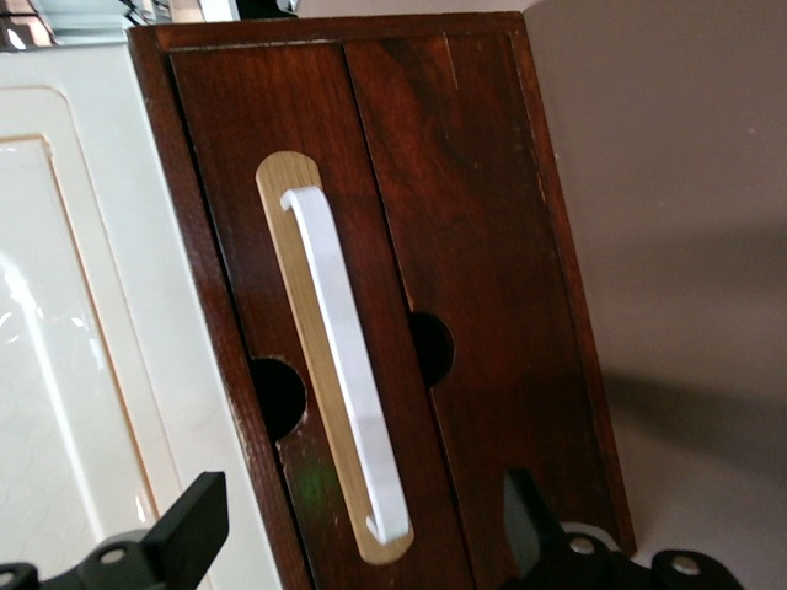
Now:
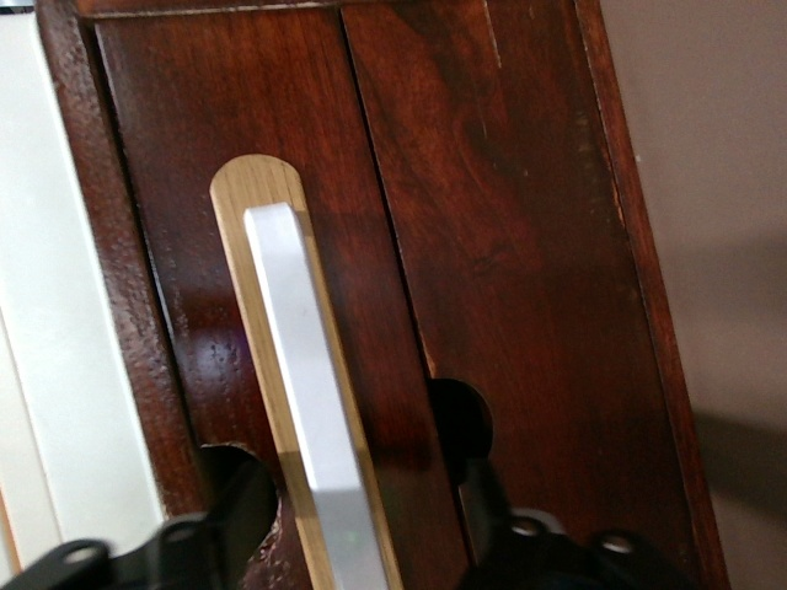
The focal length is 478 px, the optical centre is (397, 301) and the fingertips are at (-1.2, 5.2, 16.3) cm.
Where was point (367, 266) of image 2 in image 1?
[365, 231]
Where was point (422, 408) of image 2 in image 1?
[405, 334]
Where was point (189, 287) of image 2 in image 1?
[242, 245]
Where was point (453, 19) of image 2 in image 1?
[423, 52]
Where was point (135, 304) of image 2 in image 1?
[206, 257]
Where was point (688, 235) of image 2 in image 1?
[591, 213]
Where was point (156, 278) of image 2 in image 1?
[219, 239]
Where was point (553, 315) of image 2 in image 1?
[496, 268]
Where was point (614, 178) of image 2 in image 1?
[539, 170]
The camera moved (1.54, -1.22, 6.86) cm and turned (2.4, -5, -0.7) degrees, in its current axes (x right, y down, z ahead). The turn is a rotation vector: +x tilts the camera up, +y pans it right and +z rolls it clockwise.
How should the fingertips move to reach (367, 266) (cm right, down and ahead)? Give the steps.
Match in image 1: (365, 231)
Lens distortion: small
With the camera's turn undone = (365, 231) rotated by (-2.4, 5, 0.7) degrees = (408, 251)
Parallax in x = 408 - 367 = 41 px
Pixels from centre = 408 - 397 = 11 px
Depth = (focal length · move right - pixels from centre · move ahead) / parallax = (478 · 1.54 - 11 · 6.86) / 41 = (736.12 - 75.46) / 41 = 660.66 / 41 = 16.1 cm
Right of the camera = (x - centre x) · depth / focal length = (367 - 397) · 16.1 / 478 = -1.0 cm
Down from the camera = (y - centre y) · depth / focal length = (266 - 301) · 16.1 / 478 = -1.2 cm
Offset = (right, down, depth) - fingertips = (-1.0, -1.2, 16.1) - (-1.2, 5.2, 16.3) = (0.2, -6.4, -0.2) cm
Would the fingertips close on that exact spot? no
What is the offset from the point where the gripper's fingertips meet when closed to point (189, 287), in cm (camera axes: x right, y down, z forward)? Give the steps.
Match in image 1: (242, 245)
Lens distortion: small
With the camera's turn undone = (242, 245) rotated by (-2.4, 5, 0.7) degrees = (288, 265)
Parallax in x = 288 - 189 = 99 px
Pixels from centre = 288 - 397 = -109 px
Depth = (focal length · move right - pixels from centre · move ahead) / parallax = (478 · 1.54 - (-109) · 6.86) / 99 = (736.12 - (-747.74)) / 99 = 1483.86 / 99 = 15.0 cm
Right of the camera = (x - centre x) · depth / focal length = (189 - 397) · 15.0 / 478 = -6.5 cm
Down from the camera = (y - centre y) · depth / focal length = (287 - 301) · 15.0 / 478 = -0.4 cm
Offset = (right, down, depth) - fingertips = (-6.5, -0.4, 15.0) - (-1.2, 5.2, 16.3) = (-5.3, -5.6, -1.3) cm
Would the fingertips close on that exact spot? no
